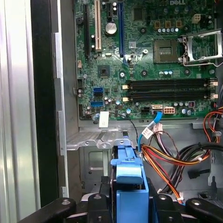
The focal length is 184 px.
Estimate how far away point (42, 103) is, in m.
0.176
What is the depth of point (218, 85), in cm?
33.4
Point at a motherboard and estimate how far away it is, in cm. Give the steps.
Position in the image: (106, 69)
Edge pixels: (76, 59), (213, 58)
Span in pixels = √((213 - 76)² + (59 - 58)²) = 137 px
Physical span ≈ 23.6 cm
Distance from the camera = focal length · physical span / span in pixels = 184 · 23.6 / 137 = 31.7 cm
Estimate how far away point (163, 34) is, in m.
0.324
